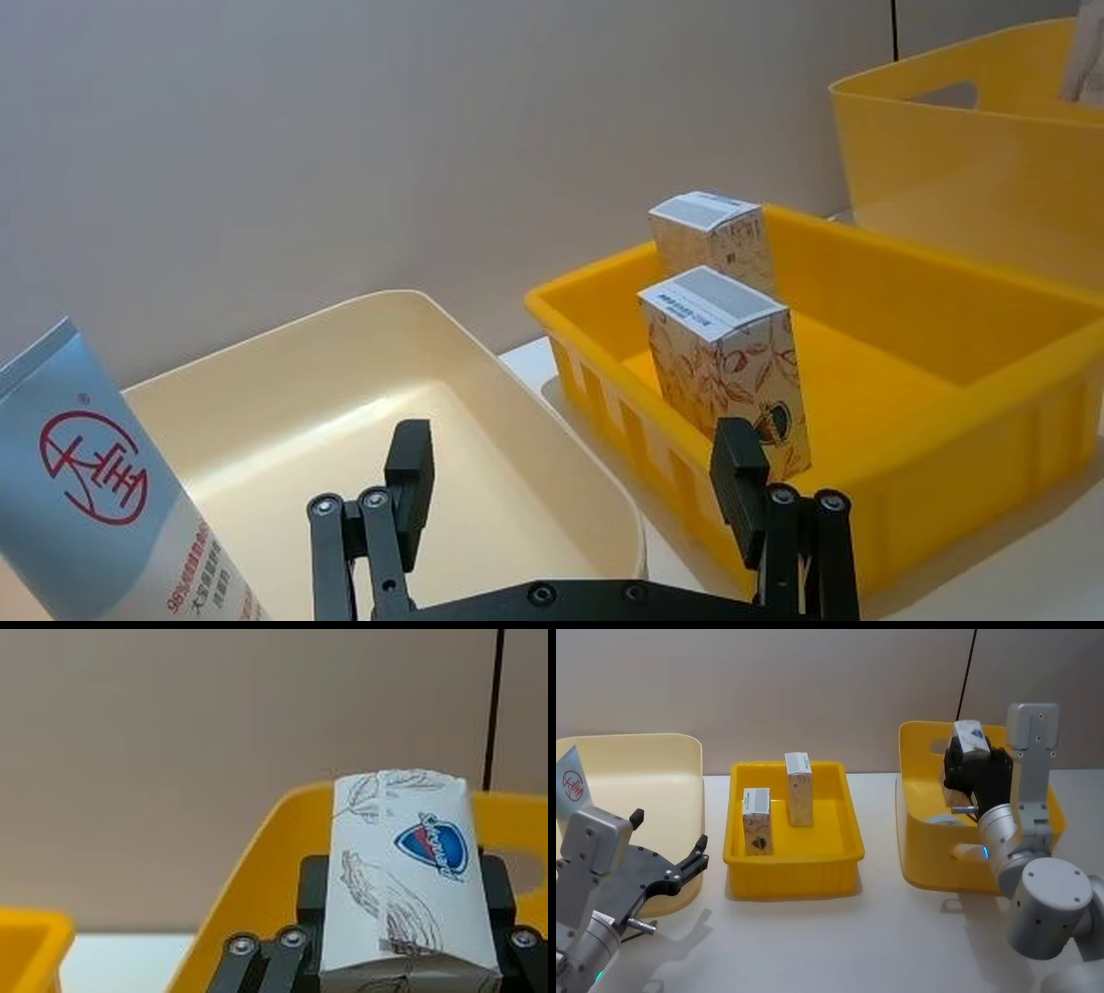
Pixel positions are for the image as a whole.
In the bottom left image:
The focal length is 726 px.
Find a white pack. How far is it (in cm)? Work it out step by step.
Pixel: (411, 878)
Opposite edges: (325, 904), (486, 897)
Size in the image = √((486 - 325)² + (904 - 897)²) = 161 px
Physical size ≈ 3.4 cm
Distance = focal length · physical size / size in the image = 726 · 3.4 / 161 = 15.3 cm
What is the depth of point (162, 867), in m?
0.439
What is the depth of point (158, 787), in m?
0.418
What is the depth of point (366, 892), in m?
0.150
